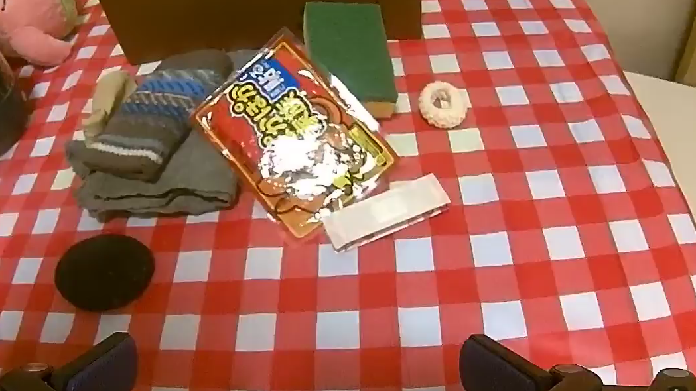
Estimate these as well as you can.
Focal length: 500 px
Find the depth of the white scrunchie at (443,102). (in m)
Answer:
around 0.430 m
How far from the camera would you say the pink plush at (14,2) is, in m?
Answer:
around 0.525 m
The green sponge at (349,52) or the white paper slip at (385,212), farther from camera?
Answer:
the green sponge
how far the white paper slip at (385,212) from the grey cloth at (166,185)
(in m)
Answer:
around 0.173 m
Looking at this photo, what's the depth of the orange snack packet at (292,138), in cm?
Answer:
around 38.0 cm
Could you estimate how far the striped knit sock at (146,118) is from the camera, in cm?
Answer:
around 40.0 cm
